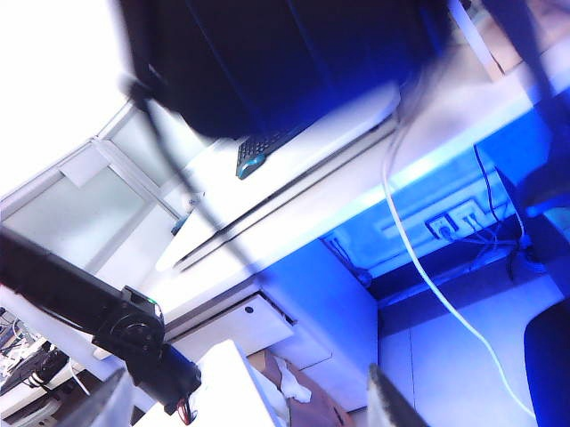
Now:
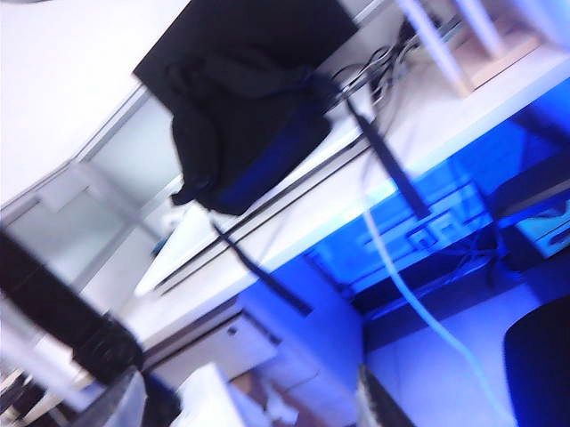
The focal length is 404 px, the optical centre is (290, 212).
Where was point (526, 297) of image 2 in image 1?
[548, 289]
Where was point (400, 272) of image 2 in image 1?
[419, 259]
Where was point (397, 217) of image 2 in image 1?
[418, 204]
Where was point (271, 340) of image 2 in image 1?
[286, 320]
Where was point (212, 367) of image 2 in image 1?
[229, 345]
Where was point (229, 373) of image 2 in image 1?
[246, 349]
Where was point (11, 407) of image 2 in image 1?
[34, 374]
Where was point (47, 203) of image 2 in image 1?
[71, 178]
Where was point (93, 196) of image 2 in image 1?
[114, 174]
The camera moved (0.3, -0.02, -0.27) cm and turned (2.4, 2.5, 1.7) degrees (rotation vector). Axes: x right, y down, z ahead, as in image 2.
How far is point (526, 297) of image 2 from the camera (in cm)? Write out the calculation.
Match in image 1: (548, 289)
Lens distortion: small
Corrected for the turn = (548, 289) rotated by (-2.4, -2.5, -1.7) degrees = (528, 297)
Parallax in x = 528 - 526 = 2 px, too small to triangulate
Depth by eye ≈ 114.3 cm
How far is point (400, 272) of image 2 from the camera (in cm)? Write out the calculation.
Match in image 1: (419, 259)
Lens distortion: small
Corrected for the turn = (419, 259) rotated by (-2.4, -2.5, -1.7) degrees = (402, 272)
Parallax in x = 402 - 400 = 2 px, too small to triangulate
Depth by eye ≈ 146.0 cm
